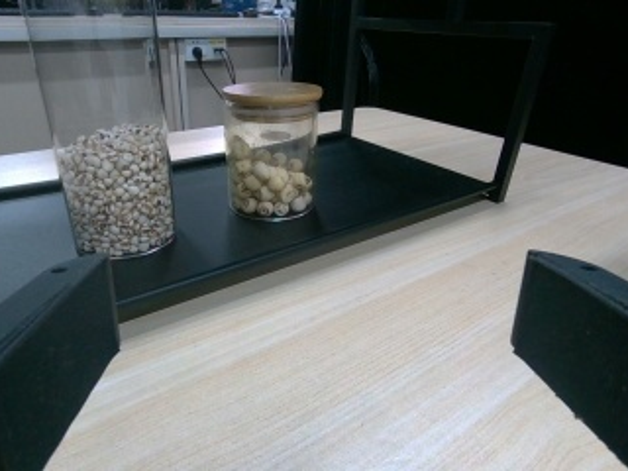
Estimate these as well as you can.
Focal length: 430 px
Q1. How far into the scene is point [83, 432], counting from the camera?
A1. 16.1 centimeters.

Q2. So how far away from us is point [238, 230] in this picture?
A2. 31.0 centimeters.

Q3. Looking at this photo, is point [75, 83] farther from the camera than point [566, 332]?
A3. Yes.

Q4. does point [8, 224] exceed 20 centimeters in distance from the camera
A4. Yes.

Q5. From where this photo was taken, how far away is point [397, 409]?
A5. 18.5 centimeters.

Q6. Quick sanity check: point [277, 358] more than 11 centimeters out from the camera?
A6. Yes.

Q7. In the actual world, point [83, 432] is how far from point [238, 230]?
A7. 17.4 centimeters.

